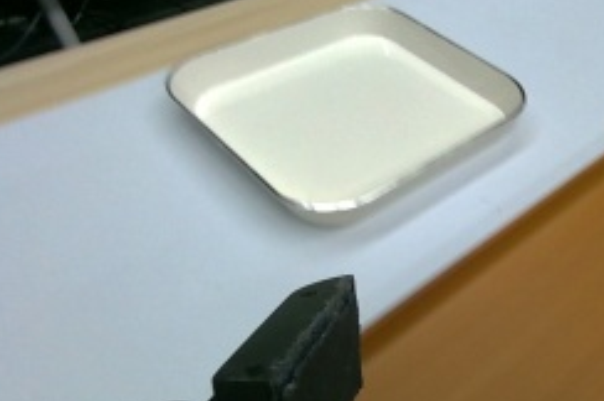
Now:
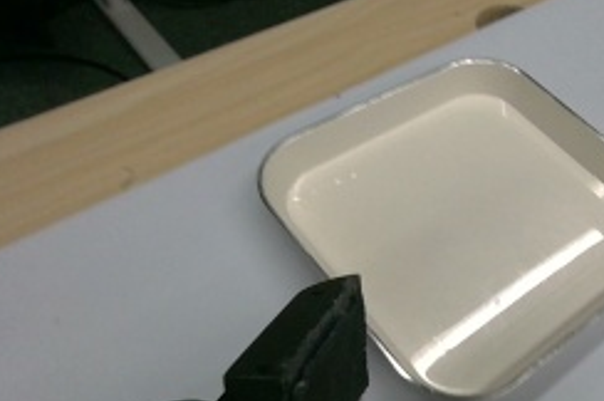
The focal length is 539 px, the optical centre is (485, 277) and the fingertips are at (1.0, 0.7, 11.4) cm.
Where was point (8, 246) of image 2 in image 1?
out of view
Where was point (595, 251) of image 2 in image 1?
[455, 127]
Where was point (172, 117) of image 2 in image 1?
[104, 67]
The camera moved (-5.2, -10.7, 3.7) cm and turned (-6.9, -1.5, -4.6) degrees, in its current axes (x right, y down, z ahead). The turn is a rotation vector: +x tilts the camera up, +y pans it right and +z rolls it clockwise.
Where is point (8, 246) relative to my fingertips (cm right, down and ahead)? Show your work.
In image 1: out of view, so can't triangulate
Depth by eye ≈ 22.4 cm
Right of the camera ≈ -20.0 cm
Down from the camera ≈ -1.3 cm
Offset = (right, down, depth) − fingertips = (-20.0, -1.3, 22.4) − (1.0, 0.7, 11.4) = (-21.0, -2.0, 11.0) cm
Between the fingers? no
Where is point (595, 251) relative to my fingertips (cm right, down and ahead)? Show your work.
In image 1: (455, 127)
Lens distortion: small
Without the rotation = (455, 127) rotated by (6.9, 1.5, 4.6) degrees = (483, 53)
Parallax in y = 53 − 251 = -198 px
Pixels from centre = 53 − 277 = -224 px
Depth = (focal length × move down − pixels from centre × move ahead) ÷ parallax = (539 × (-10.7) − (-224) × 3.7) ÷ (-198) = (-5767.3 − (-828.8)) ÷ (-198) = -4938.5 ÷ (-198) = 24.9 cm
Right of the camera = (x − centre x) × depth ÷ focal length = (595 − 485) × 24.9 ÷ 539 = 5.1 cm
Down from the camera = (y − centre y) × depth ÷ focal length = (251 − 277) × 24.9 ÷ 539 = -1.2 cm
Offset = (right, down, depth) − fingertips = (5.1, -1.2, 24.9) − (1.0, 0.7, 11.4) = (4.1, -1.9, 13.5) cm
Between the fingers? no
